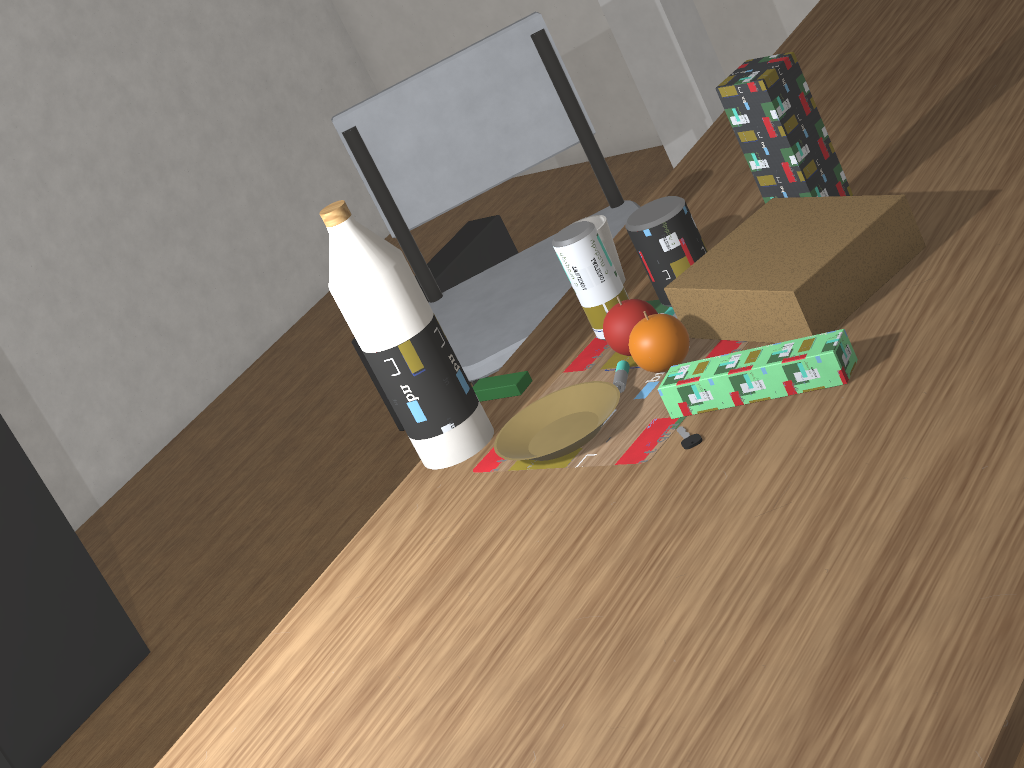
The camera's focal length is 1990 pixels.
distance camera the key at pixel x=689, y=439 Approx. 6.5 ft.
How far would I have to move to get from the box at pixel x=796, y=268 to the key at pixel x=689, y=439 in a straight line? Approx. 0.7 ft.
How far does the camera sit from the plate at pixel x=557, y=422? Approx. 7.1 ft.
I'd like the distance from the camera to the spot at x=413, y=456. Approx. 14.1 ft.
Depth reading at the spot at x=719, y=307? Approx. 7.0 ft.
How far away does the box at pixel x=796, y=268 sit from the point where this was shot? Approx. 6.8 ft.
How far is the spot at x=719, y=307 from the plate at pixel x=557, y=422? Approx. 0.7 ft.
